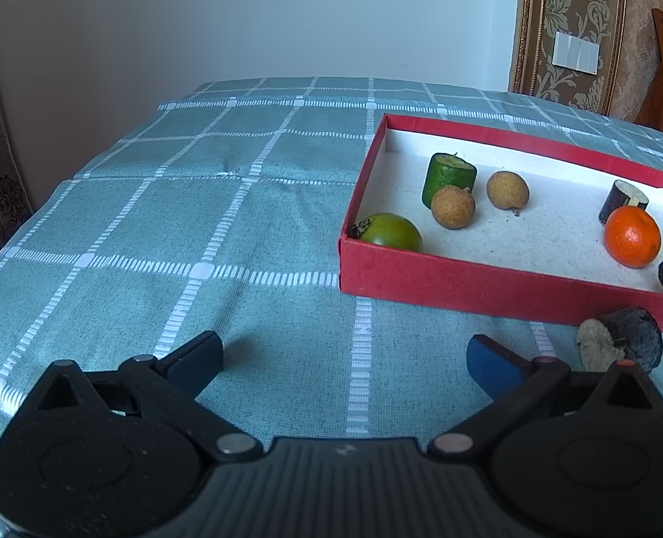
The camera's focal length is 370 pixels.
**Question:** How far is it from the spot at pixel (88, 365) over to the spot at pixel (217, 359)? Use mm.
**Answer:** 72 mm

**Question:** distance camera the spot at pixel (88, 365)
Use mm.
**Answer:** 144 mm

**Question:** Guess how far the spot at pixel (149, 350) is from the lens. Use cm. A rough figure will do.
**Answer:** 15 cm

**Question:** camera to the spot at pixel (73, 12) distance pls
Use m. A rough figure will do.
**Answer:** 0.50 m

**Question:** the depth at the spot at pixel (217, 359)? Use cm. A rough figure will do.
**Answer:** 14 cm

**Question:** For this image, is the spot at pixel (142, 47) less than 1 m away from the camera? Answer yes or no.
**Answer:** yes

